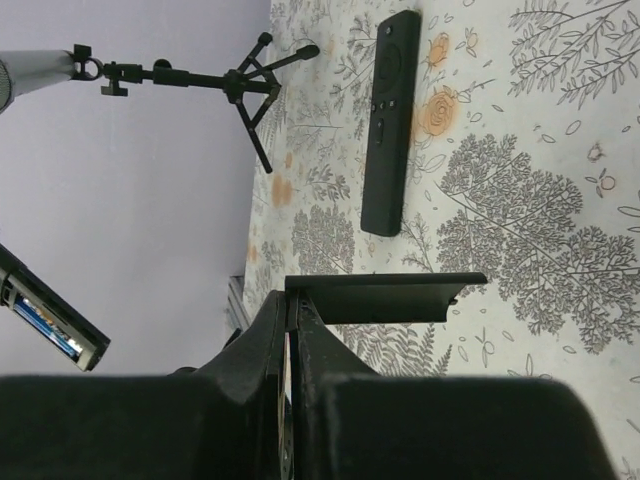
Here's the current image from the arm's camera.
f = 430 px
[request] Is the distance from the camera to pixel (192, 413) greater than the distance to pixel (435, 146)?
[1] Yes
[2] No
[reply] [2]
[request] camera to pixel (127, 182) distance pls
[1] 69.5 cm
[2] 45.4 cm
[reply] [1]
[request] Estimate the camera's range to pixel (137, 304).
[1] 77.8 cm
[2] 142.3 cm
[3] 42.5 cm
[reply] [1]
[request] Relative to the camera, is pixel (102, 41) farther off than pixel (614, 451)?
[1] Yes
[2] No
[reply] [1]
